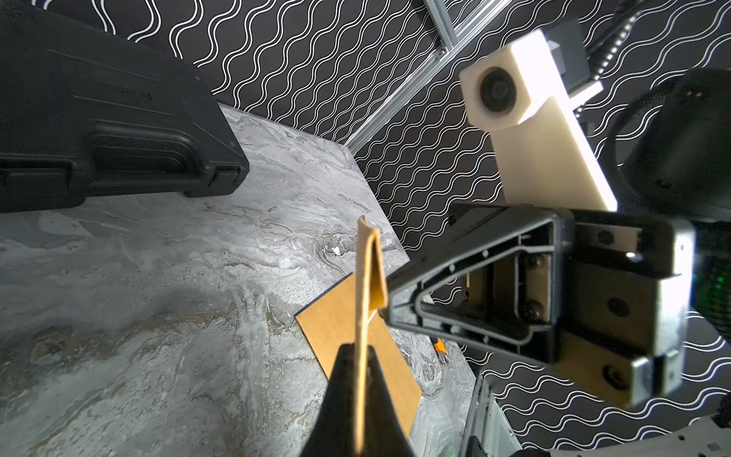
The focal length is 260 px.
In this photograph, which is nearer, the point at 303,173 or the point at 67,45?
the point at 67,45

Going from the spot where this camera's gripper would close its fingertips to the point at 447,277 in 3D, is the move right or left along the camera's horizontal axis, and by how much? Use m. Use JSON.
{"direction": "right", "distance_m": 0.038}

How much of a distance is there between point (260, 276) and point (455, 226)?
0.293 metres

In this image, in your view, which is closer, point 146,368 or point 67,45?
point 146,368

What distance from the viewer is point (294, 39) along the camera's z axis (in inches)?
19.39

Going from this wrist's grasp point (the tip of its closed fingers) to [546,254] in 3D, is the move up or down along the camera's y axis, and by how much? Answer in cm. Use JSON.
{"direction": "up", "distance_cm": 3.4}

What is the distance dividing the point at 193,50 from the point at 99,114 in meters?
0.251

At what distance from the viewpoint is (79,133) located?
8.38 inches

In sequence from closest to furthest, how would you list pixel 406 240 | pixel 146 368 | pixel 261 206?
pixel 146 368
pixel 261 206
pixel 406 240

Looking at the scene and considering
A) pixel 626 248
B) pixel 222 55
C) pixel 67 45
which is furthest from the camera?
pixel 222 55

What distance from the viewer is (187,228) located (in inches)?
12.11

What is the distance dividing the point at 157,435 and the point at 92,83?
0.299 metres

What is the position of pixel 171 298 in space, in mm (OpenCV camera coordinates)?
(-192, 78, 259)

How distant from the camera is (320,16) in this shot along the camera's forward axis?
48.6 cm

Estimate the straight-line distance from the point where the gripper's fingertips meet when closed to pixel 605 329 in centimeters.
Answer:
10.9

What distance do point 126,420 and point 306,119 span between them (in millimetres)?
619

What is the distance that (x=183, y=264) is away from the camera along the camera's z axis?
28.4cm

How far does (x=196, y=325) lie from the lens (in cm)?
26.3

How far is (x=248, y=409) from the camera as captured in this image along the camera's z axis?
260mm

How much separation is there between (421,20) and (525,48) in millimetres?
634

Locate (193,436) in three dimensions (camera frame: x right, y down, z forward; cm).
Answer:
(-14.3, 17.7, 22.0)

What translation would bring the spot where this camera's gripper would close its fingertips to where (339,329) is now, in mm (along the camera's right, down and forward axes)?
(-33, 115, 306)

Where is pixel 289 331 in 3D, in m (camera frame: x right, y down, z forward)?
(-0.093, 0.143, 0.338)

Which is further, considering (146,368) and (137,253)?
(137,253)

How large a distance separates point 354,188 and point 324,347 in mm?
430

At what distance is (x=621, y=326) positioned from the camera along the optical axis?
0.107 meters

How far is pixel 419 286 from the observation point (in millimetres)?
110
